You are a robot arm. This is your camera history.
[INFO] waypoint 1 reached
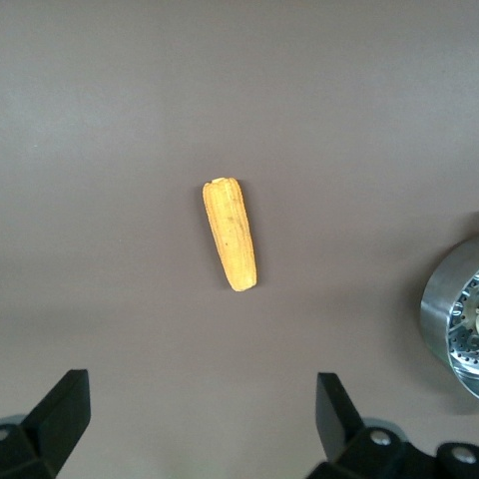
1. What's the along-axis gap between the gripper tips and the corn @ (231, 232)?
354 mm
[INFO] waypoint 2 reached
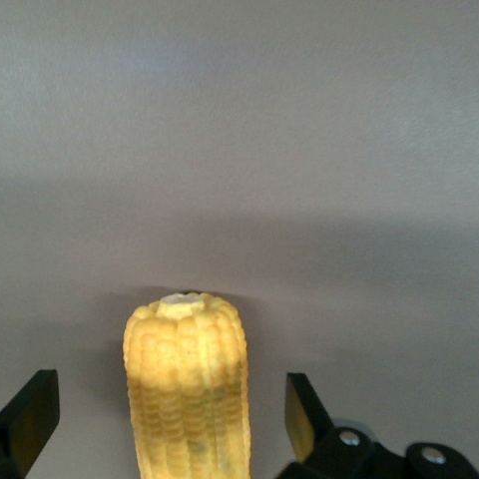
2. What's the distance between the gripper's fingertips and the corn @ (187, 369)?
24 mm
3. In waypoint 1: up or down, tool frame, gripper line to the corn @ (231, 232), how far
up 30 mm
